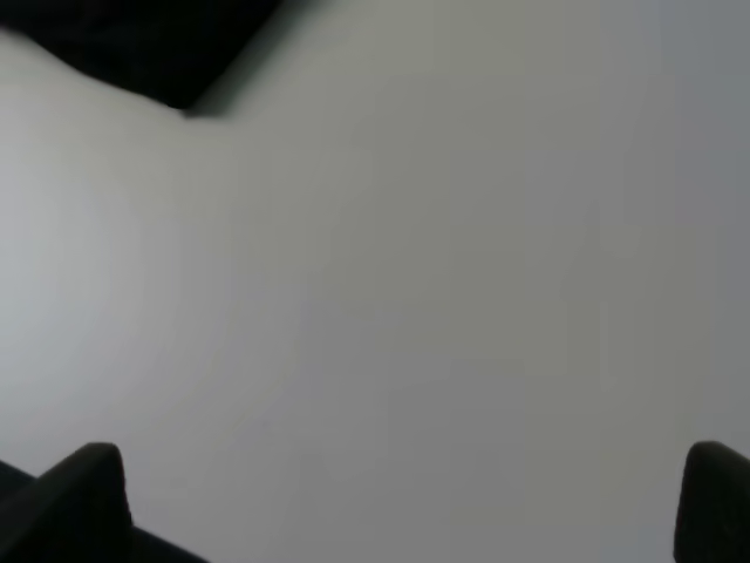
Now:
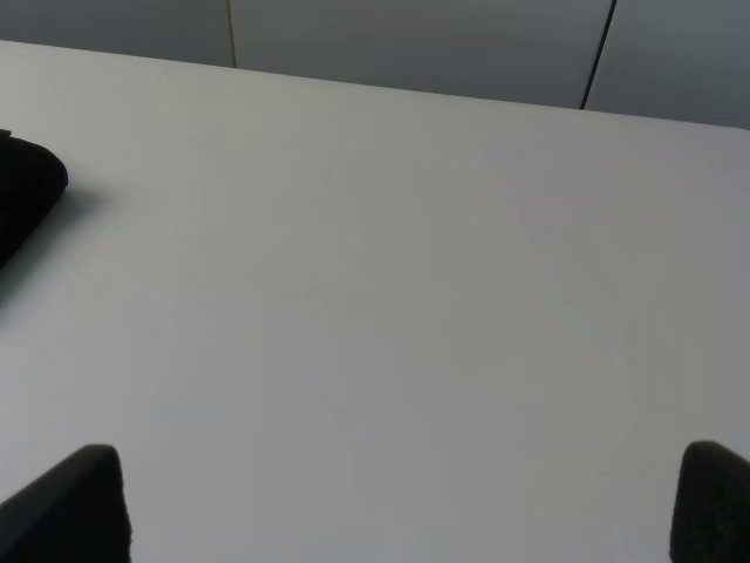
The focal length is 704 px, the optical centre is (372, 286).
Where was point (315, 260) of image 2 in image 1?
[544, 70]
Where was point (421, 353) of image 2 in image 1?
[651, 195]
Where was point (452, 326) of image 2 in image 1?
[697, 168]
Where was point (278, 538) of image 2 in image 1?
[461, 364]
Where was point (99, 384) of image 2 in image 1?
[305, 180]
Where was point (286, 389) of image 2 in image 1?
[489, 215]
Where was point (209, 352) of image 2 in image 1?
[414, 163]
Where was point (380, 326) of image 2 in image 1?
[607, 157]
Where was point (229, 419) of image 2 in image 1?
[426, 236]
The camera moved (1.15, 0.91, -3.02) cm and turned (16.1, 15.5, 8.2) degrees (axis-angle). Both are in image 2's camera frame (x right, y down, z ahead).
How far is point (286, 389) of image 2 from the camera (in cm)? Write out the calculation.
In image 1: (489, 215)
Lens distortion: small
With the camera's turn undone = (489, 215) rotated by (-16.1, -15.5, -8.2) degrees = (300, 413)
Shift in y = 413 − 389 = 24 px
Pixels from centre = 413 − 286 = 127 px
Depth = (focal length × move down − pixels from centre × move ahead) / shift = (704 × 0.91 − 127 × (-3.02)) / 24 = (640.64 − (-383.54)) / 24 = 1024.18 / 24 = 42.7 cm
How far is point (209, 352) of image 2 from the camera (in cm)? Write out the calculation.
In image 1: (414, 163)
Lens distortion: small
With the camera's turn undone = (414, 163) rotated by (-16.1, -15.5, -8.2) degrees = (217, 372)
Shift in y = 372 − 352 = 20 px
Pixels from centre = 372 − 286 = 86 px
Depth = (focal length × move down − pixels from centre × move ahead) / shift = (704 × 0.91 − 86 × (-3.02)) / 20 = (640.64 − (-259.72)) / 20 = 900.36 / 20 = 45.0 cm
